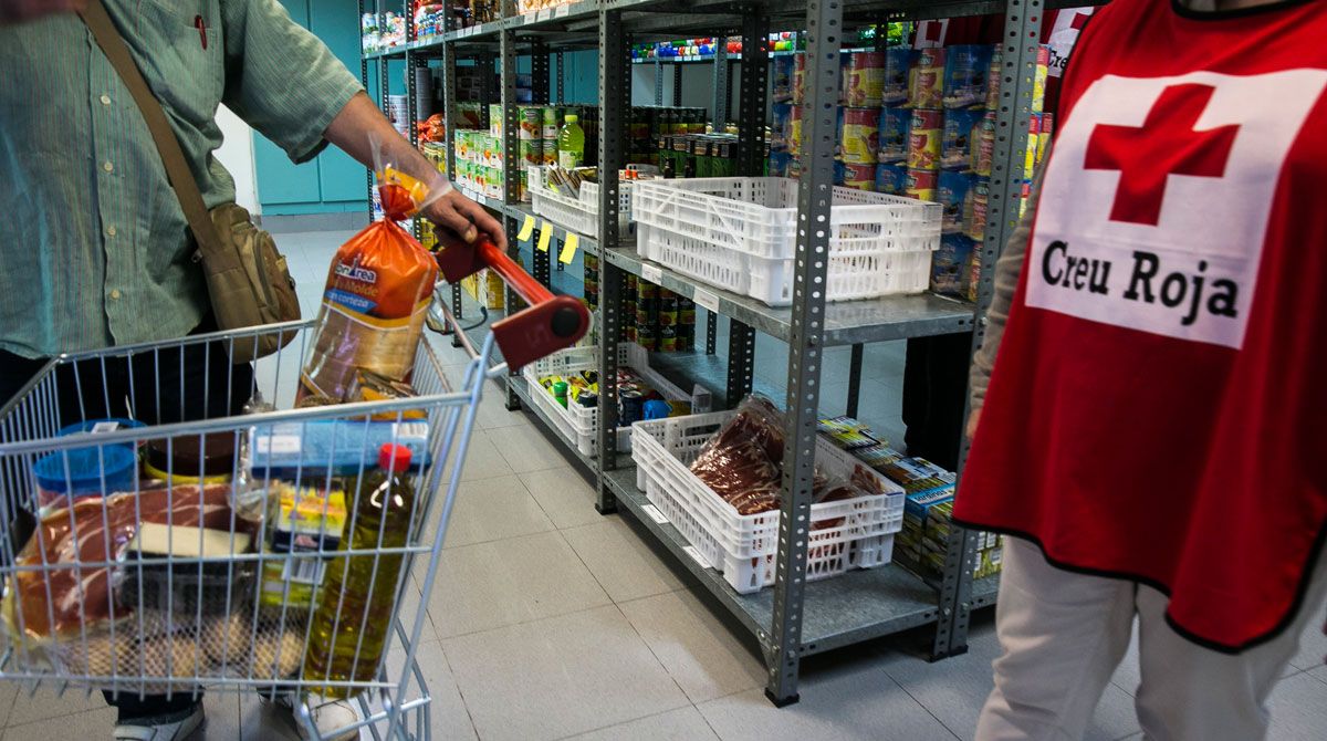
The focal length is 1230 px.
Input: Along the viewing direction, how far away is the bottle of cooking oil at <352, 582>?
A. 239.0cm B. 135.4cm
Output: B. 135.4cm
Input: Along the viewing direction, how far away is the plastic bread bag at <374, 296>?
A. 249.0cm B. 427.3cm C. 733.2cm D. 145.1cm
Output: D. 145.1cm
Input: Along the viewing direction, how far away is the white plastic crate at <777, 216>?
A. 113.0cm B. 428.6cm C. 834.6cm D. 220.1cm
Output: D. 220.1cm
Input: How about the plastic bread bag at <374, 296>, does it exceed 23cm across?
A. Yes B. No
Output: B. No
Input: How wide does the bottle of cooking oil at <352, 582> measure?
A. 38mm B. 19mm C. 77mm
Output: C. 77mm
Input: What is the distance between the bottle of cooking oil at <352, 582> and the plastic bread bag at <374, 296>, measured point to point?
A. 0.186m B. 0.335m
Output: B. 0.335m
